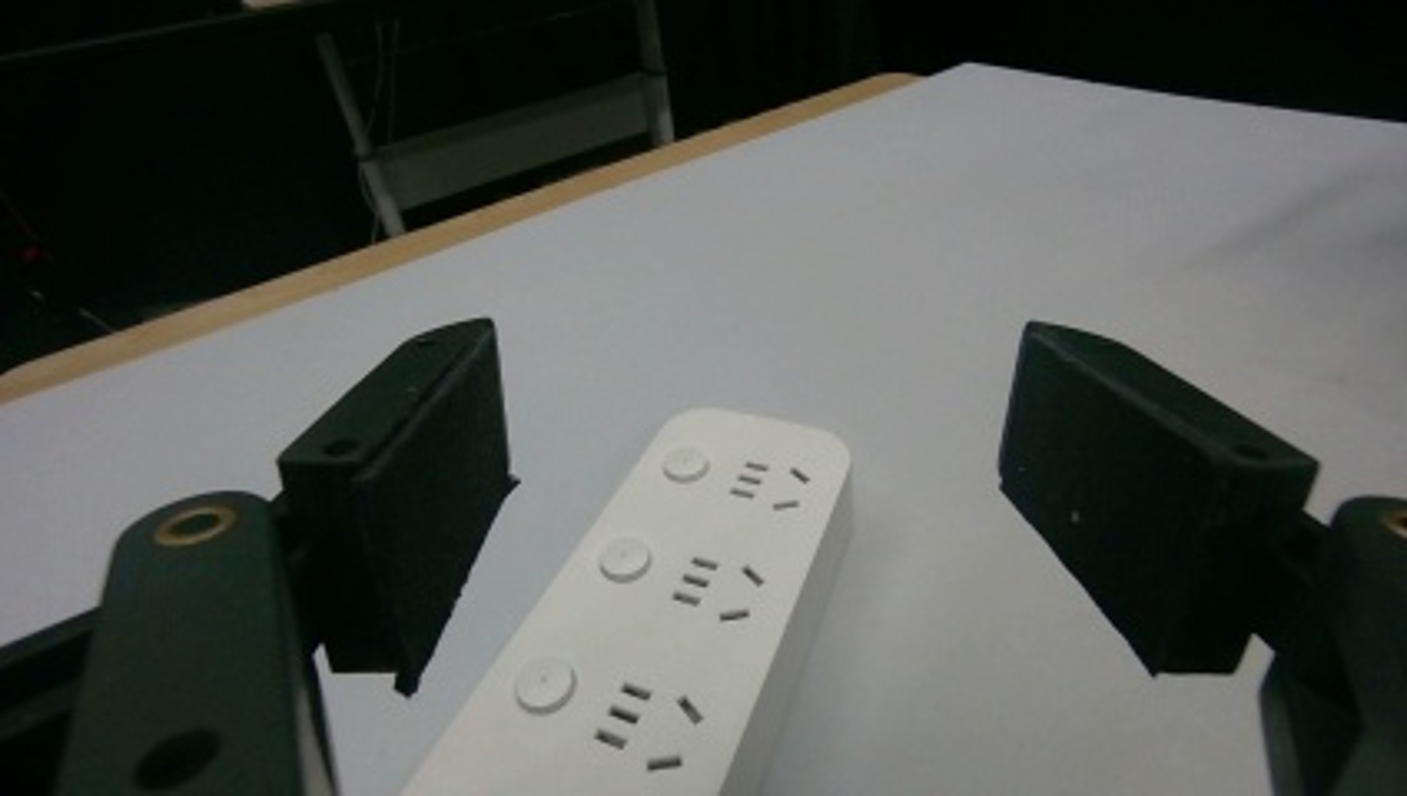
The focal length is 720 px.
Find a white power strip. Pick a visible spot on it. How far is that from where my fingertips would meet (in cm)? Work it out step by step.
Where the fingertips would meet: at (735, 367), depth: about 10.8 cm
White power strip: at (628, 704), depth: about 17.8 cm
Ahead = object depth - fingertip depth = 17.8 - 10.8 = 7.0 cm
Right of the fingertips: about -2.3 cm
Down from the fingertips: about 8.1 cm
Total distance = sqrt(ahead^2 + right^2 + down^2) = sqrt(7.0^2 + (-2.3)^2 + 8.1^2) = 10.9 cm
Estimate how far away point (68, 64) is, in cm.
86.5
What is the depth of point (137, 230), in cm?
155.0
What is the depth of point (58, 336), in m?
1.450
